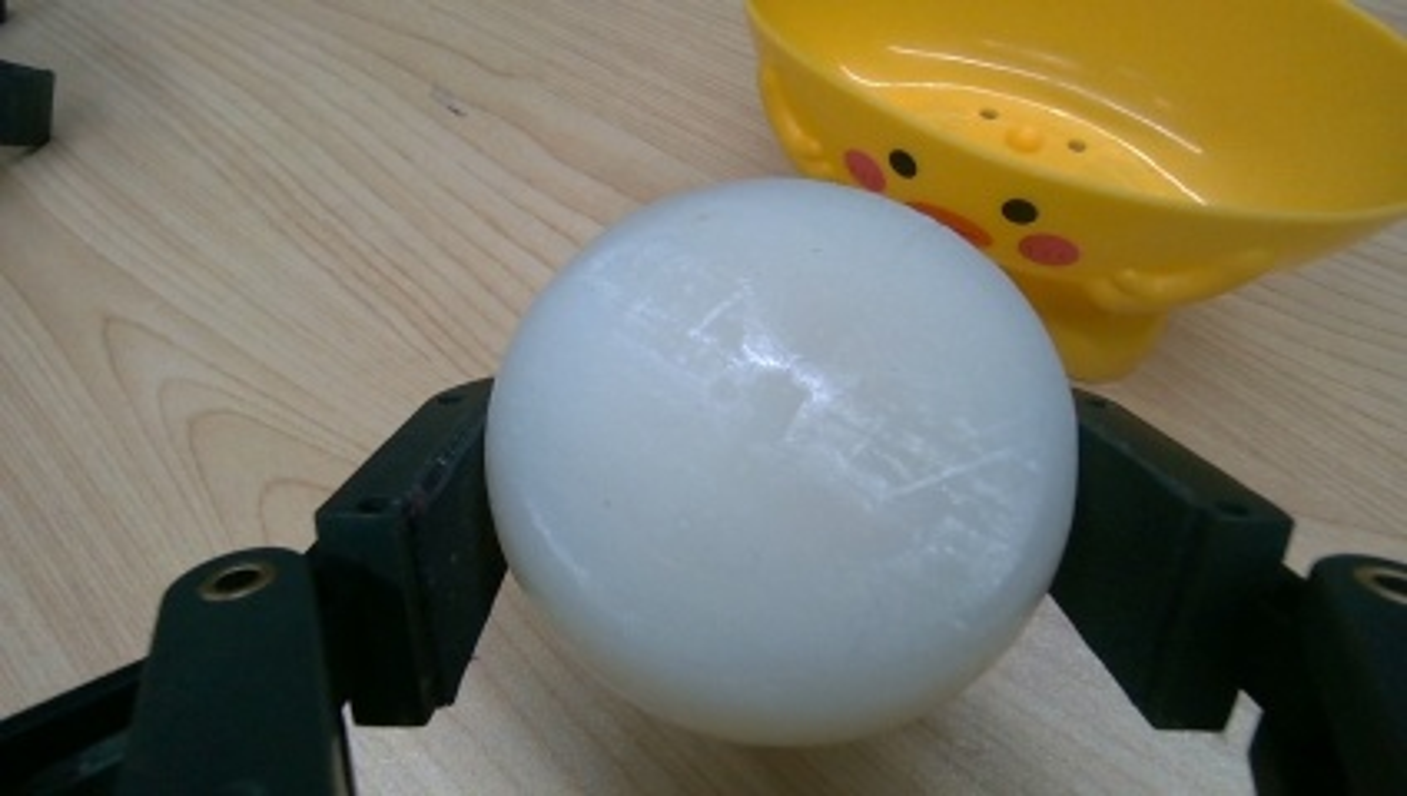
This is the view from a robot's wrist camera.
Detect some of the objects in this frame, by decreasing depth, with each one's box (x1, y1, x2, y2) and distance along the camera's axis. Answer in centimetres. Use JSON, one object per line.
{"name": "yellow plastic bowl", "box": [750, 0, 1407, 381], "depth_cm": 15.4}
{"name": "black plastic part", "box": [1052, 391, 1291, 730], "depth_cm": 8.4}
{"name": "black plastic part", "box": [309, 378, 508, 726], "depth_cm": 8.0}
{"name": "black plastic part", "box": [116, 547, 352, 796], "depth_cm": 6.2}

